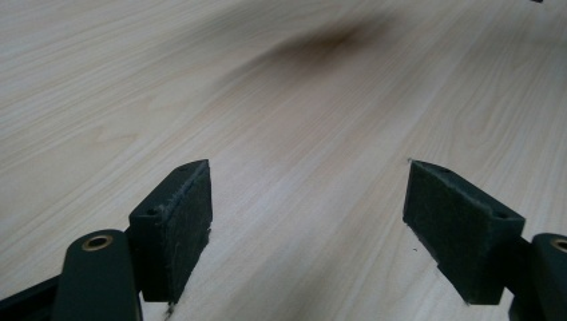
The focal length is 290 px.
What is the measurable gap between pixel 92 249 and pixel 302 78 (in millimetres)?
189

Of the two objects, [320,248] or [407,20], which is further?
[407,20]

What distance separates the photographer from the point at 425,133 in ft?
0.642

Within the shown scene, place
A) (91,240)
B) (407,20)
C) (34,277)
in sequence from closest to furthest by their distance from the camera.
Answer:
(91,240)
(34,277)
(407,20)

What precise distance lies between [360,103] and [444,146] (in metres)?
0.063

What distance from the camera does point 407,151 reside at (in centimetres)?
18.5

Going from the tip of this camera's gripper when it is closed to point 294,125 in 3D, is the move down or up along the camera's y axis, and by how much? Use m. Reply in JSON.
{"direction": "up", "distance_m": 0.031}

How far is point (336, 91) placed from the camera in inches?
8.51

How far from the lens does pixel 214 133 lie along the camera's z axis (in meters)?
0.186

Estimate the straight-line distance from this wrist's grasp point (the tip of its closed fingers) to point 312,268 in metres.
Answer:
0.051

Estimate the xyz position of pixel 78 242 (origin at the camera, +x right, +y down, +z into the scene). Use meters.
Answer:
(-0.047, 0.019, 0.065)

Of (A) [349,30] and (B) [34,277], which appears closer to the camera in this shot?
(B) [34,277]

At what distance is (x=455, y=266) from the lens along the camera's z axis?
0.253ft

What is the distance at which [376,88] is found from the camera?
0.221 m

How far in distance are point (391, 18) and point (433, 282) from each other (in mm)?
254

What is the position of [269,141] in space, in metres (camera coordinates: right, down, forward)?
(-0.009, -0.012, 0.184)

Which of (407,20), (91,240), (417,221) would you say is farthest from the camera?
(407,20)

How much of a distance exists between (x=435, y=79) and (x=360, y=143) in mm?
101

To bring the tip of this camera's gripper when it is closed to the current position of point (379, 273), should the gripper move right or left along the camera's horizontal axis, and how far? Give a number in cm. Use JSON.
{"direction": "right", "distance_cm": 3.6}

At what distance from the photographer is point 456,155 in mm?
185

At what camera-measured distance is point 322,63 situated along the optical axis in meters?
0.236

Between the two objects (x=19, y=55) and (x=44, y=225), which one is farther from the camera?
(x=19, y=55)

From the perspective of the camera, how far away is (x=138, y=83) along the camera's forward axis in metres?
0.210

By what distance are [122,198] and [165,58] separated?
0.416ft

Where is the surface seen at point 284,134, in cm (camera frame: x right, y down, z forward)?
(0.0, -1.7, 18.8)

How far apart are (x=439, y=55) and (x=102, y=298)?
28.8 cm

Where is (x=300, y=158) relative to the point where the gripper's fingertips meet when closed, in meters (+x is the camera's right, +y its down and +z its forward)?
(0.000, -0.009, 0.064)
